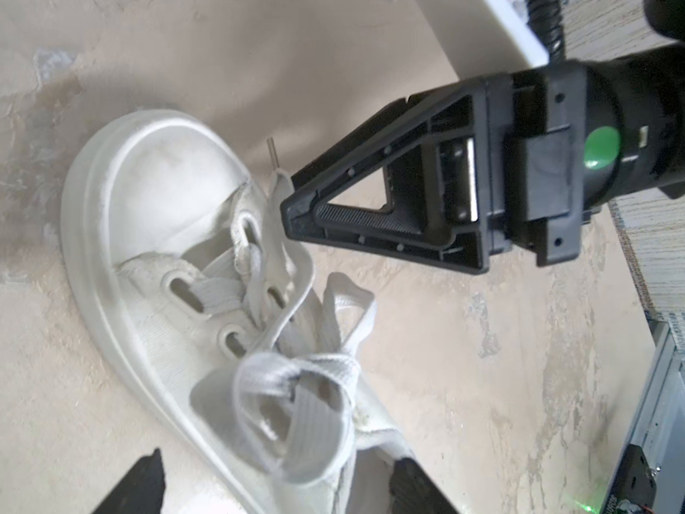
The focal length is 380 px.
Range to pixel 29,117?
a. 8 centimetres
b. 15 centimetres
b. 15 centimetres
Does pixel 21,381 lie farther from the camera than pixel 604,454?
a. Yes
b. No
b. No
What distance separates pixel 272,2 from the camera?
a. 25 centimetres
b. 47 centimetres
a. 25 centimetres
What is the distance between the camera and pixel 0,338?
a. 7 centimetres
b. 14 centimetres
b. 14 centimetres
